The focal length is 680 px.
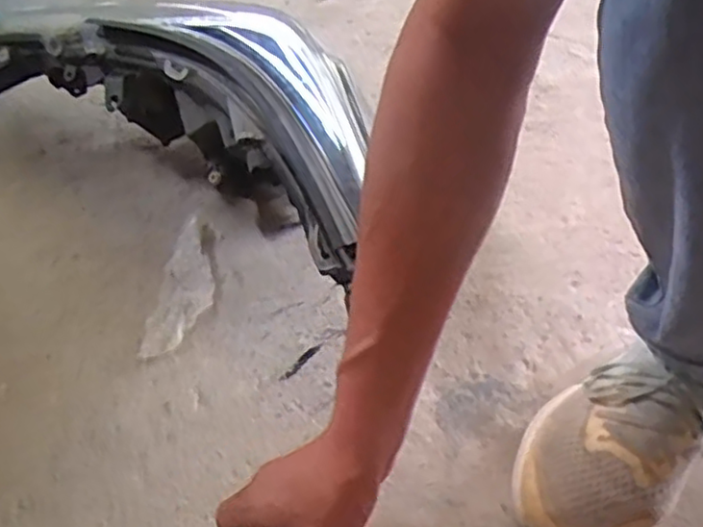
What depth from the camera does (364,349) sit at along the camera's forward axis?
41.3cm

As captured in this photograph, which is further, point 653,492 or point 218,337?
point 218,337

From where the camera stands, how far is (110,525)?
1.771 feet

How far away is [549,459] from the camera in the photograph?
508 mm

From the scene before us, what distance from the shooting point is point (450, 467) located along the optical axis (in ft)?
1.860

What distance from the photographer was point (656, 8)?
234 millimetres

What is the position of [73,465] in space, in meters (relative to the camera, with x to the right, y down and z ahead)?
(-0.237, 0.173, 0.583)

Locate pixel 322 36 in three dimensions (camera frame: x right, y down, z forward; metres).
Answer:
(-0.049, -0.385, 1.156)

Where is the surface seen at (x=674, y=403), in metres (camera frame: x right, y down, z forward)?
(0.228, 0.099, 0.483)

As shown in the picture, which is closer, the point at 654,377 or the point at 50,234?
the point at 654,377

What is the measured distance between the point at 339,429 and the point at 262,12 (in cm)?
50.4

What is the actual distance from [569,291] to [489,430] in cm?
18.9

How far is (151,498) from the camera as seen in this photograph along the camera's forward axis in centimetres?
55.1

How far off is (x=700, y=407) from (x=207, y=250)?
19.87 inches

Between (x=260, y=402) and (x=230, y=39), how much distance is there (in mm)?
398

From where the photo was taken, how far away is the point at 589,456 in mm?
506

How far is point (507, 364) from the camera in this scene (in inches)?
24.96

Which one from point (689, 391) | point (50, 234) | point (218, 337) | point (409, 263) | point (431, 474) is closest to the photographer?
point (409, 263)

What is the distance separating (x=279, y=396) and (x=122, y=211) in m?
0.350

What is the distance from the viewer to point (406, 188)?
0.394 metres

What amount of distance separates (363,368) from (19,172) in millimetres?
663

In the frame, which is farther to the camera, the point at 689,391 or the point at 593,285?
the point at 593,285

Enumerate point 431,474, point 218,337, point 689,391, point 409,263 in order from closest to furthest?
point 409,263, point 689,391, point 431,474, point 218,337
